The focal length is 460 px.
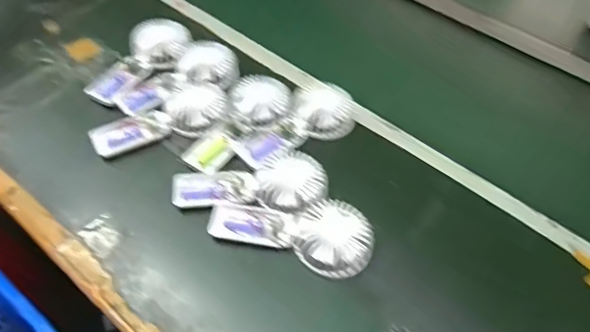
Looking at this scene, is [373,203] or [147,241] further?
[373,203]

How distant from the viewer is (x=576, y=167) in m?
0.845

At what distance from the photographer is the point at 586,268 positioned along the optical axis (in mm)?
545

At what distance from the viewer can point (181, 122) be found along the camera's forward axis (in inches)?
24.34

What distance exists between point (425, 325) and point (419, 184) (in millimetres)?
196

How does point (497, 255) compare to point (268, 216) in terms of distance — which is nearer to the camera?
point (268, 216)

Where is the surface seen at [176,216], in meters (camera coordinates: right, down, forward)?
(-0.145, 0.062, 0.557)

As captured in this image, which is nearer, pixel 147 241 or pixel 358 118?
pixel 147 241

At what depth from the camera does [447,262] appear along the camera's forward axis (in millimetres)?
642

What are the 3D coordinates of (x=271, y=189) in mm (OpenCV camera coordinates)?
(-29, 29, 551)

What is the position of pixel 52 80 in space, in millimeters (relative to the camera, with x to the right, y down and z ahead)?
(-359, -127, 674)

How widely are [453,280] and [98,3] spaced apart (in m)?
0.741

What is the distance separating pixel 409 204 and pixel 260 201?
23.9cm

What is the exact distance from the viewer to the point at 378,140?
659mm

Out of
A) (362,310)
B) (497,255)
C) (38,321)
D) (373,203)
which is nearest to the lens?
(362,310)

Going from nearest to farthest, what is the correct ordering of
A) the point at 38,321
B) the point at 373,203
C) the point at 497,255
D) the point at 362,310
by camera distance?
the point at 362,310 → the point at 497,255 → the point at 373,203 → the point at 38,321

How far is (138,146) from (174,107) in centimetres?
7.3

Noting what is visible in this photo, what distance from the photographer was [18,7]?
2.824 ft

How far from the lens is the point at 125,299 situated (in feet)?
1.612

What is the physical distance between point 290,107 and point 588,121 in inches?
23.40

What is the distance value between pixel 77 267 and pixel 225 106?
0.277m

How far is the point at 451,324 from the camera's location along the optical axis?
61.4 centimetres

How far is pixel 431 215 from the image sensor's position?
66.0cm
